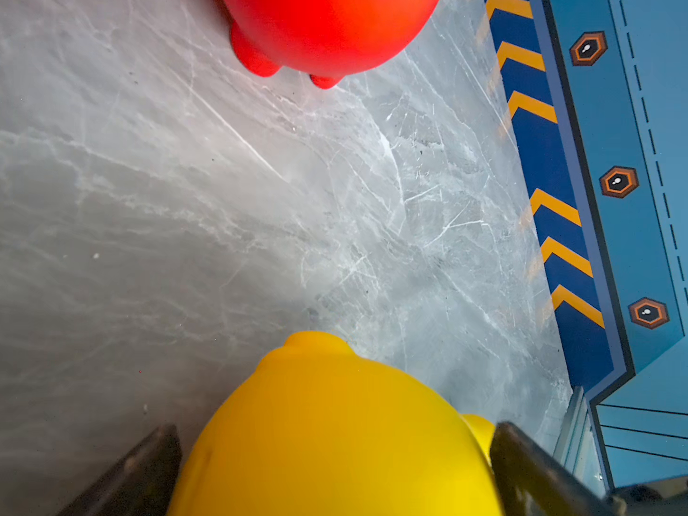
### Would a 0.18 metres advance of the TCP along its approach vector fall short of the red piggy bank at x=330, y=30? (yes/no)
No

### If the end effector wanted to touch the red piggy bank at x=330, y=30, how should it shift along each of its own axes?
Left: 0.003 metres / up: 0.108 metres / forward: 0.093 metres

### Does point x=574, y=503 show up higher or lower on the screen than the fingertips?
Lower

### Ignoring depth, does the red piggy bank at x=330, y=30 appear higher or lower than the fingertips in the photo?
Higher

